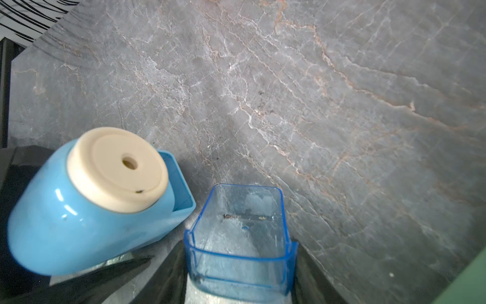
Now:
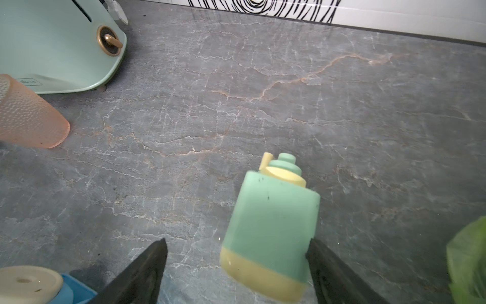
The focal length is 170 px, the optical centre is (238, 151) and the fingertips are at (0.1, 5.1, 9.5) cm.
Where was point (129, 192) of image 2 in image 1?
[277, 110]
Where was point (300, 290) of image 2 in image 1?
out of view
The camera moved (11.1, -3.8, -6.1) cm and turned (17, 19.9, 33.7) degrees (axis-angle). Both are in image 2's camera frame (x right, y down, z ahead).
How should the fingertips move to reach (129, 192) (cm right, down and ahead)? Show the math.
Same point in image 1: (277, 110)
Lens distortion: small
Corrected for the turn = (277, 110) rotated by (-17, -19.9, -33.7) degrees = (206, 162)
Disparity in x = 206 - 129 = 77 px
Pixels from centre = 206 - 238 = -32 px
Depth = (focal length * move right - pixels from centre * move ahead) / disparity = (170 * 11.1 - (-32) * (-6.1)) / 77 = (1887 - 195.2) / 77 = 1691.8 / 77 = 22.0 cm
Right of the camera: about -14.1 cm
Down from the camera: about 5.0 cm
Offset = (right, down, depth) - fingertips = (-14.1, 5.0, 22.0) - (0.1, 5.1, 9.5) = (-14.2, -0.1, 12.5) cm
Would closing now pinch that exact spot? no
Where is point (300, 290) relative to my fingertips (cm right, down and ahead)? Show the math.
Same point in image 1: out of view, so can't triangulate
Estimated depth: about 9.3 cm
Right of the camera: about 3.4 cm
Down from the camera: about 7.1 cm
Offset = (right, down, depth) - fingertips = (3.4, 7.1, 9.3) - (0.1, 5.1, 9.5) = (3.3, 2.0, -0.2) cm
Would closing now pinch that exact spot? maybe
